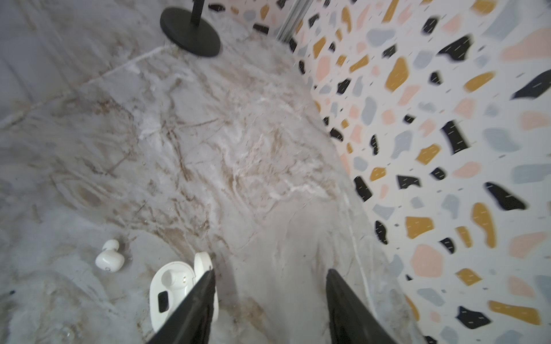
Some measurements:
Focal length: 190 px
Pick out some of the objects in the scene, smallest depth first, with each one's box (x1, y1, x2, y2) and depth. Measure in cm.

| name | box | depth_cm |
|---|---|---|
| white earbud | [95, 239, 125, 272] | 17.4 |
| black round stand | [160, 0, 221, 57] | 37.2 |

